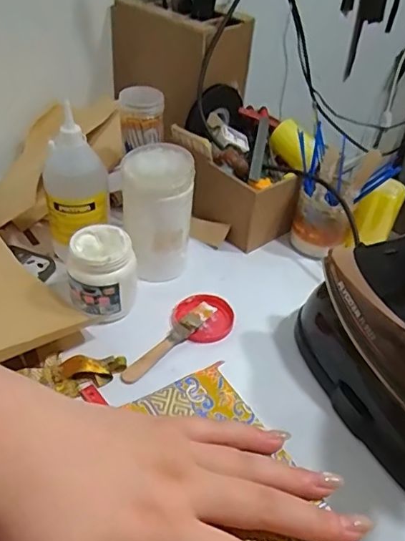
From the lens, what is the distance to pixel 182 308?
0.614 m

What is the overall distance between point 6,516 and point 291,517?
0.133 metres

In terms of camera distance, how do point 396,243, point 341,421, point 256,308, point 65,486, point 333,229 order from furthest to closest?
point 333,229 > point 256,308 > point 341,421 > point 396,243 > point 65,486

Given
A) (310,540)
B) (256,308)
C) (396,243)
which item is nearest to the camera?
(310,540)

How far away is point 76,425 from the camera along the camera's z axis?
250mm

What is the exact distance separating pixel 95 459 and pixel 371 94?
147.5 centimetres

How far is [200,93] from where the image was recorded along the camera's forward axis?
734mm

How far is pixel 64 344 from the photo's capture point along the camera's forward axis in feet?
1.844

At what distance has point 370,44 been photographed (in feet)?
4.477

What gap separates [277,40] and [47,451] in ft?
2.830

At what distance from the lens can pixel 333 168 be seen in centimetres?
70.3

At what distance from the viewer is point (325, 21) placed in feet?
3.944

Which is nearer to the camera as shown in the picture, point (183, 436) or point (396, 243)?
point (183, 436)

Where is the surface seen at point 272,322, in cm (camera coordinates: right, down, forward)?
(8.5, 6.4, 61.3)

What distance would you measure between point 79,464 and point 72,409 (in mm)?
34

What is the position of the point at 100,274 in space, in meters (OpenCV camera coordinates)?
(-0.110, 0.005, 0.552)

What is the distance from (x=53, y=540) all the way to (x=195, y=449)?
0.081 metres

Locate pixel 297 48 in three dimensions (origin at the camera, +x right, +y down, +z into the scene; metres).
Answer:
(0.169, -0.392, 0.944)

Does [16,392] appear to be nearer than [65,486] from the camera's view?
No

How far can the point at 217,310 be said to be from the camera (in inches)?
24.01

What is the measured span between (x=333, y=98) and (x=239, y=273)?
2.886ft

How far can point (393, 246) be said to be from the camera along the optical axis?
1.492 ft
